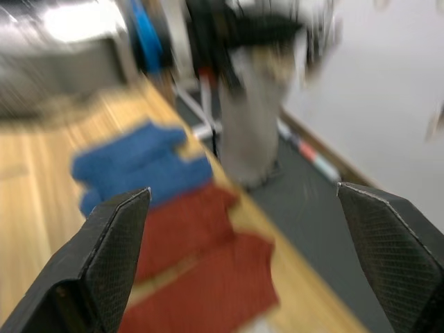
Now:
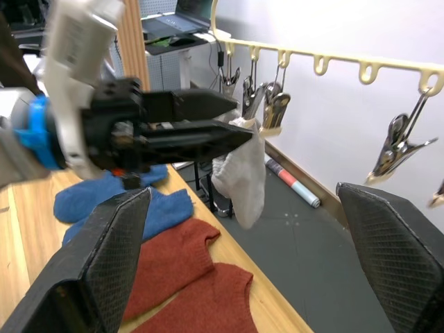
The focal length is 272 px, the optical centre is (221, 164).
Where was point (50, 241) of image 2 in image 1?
[67, 200]
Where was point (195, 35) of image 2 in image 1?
out of view
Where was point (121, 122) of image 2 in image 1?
moved
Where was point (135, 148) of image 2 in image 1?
moved
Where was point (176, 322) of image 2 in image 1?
[194, 287]
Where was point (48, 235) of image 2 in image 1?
[64, 195]
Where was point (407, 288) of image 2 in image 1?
on the gripper
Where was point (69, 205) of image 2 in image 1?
[85, 167]
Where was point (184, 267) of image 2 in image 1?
[202, 232]
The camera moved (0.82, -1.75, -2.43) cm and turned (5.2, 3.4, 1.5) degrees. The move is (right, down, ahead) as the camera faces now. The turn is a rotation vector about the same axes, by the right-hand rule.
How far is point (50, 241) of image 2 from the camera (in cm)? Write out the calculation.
In image 1: (67, 200)
Lens distortion: small
Corrected for the turn = (67, 200) rotated by (-5.2, -3.4, -1.5) degrees = (43, 232)
Parallax in y = 232 - 241 = -9 px, too small to triangulate
Estimated depth ≈ 36.1 cm
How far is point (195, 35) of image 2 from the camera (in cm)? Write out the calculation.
In image 1: out of view, so can't triangulate
Estimated depth ≈ 117.6 cm
